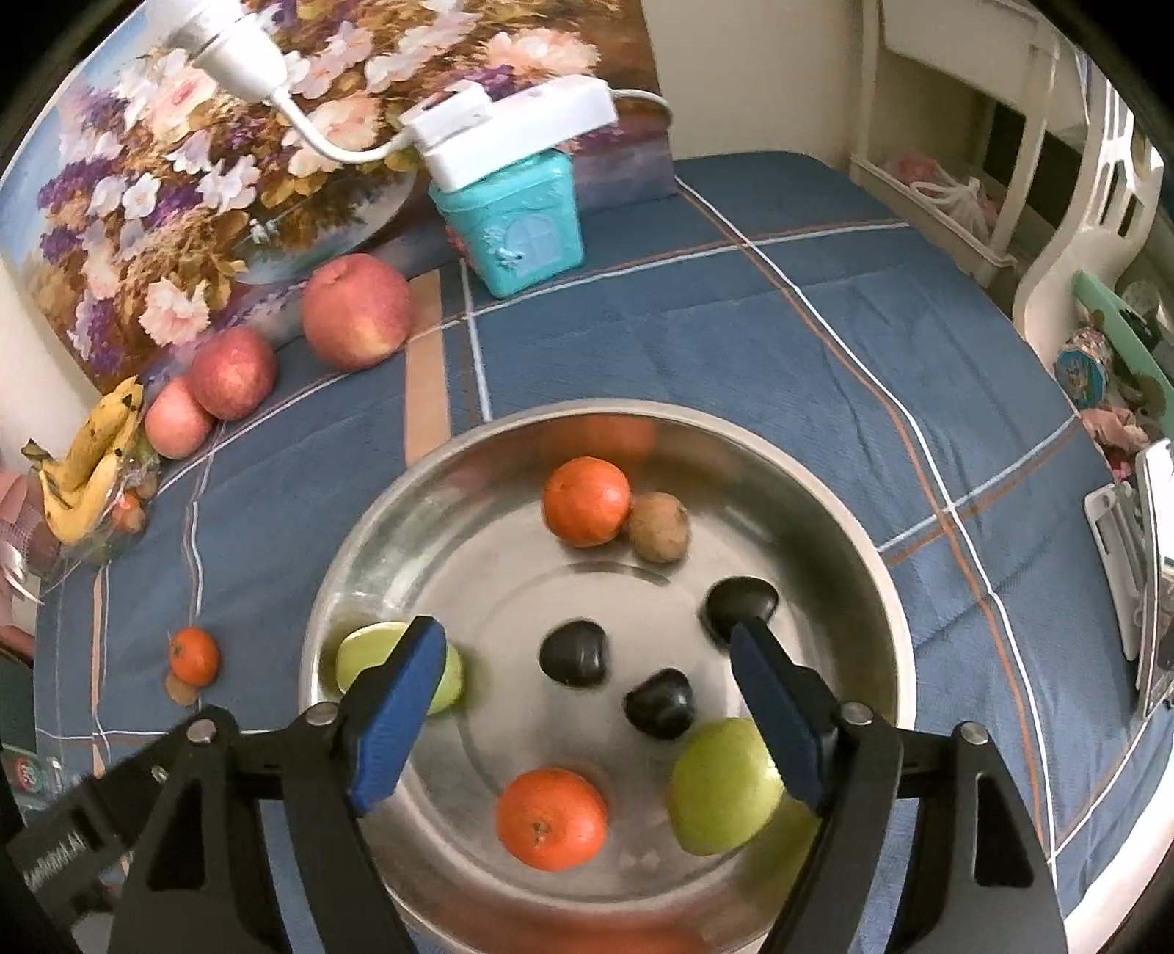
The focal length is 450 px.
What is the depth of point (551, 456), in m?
0.19
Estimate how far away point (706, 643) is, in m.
0.17
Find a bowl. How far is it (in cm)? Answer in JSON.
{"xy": [454, 544], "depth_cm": 19.5}
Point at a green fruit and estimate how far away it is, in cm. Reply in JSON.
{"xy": [723, 787], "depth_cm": 11.5}
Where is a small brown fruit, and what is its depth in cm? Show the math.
Location: (658, 525)
Edge pixels: (658, 492), (658, 563)
Size in pixels = 563 - 492 = 71 px
Physical size ~ 2.7 cm
Distance from the camera = focal length * physical size / size in pixels = 450 * 2.7 / 71 = 17.1 cm
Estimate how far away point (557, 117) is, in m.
0.18
